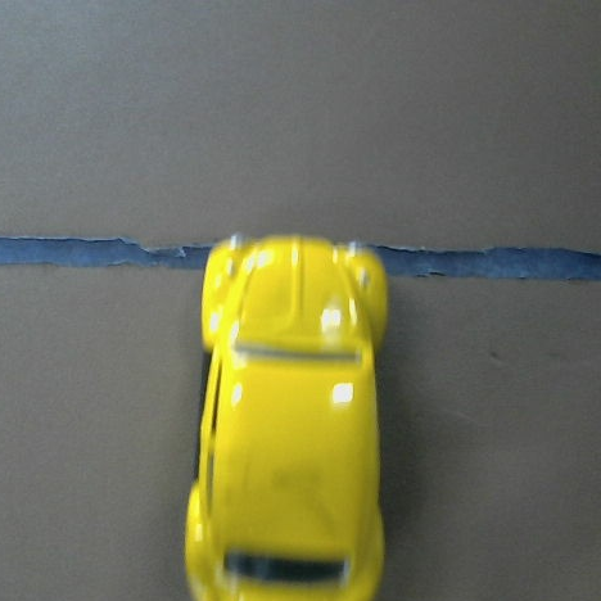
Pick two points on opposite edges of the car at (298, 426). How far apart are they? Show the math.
Physical size ≈ 4.0 cm
Edge pixels: (200, 425), (378, 428)
Size in the image = √((378 - 200)² + (428 - 425)²) = 178 px
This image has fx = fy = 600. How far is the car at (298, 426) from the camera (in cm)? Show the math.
Depth = focal length · physical size / size in the image = 600 · 4.0 / 178 = 13.5 cm
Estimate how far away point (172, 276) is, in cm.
17.5
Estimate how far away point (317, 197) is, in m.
0.180
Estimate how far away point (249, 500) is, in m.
0.127
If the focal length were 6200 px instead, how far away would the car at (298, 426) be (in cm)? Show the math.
Depth = focal length · physical size / size in the image = 6200 · 4.0 / 178 = 139.3 cm
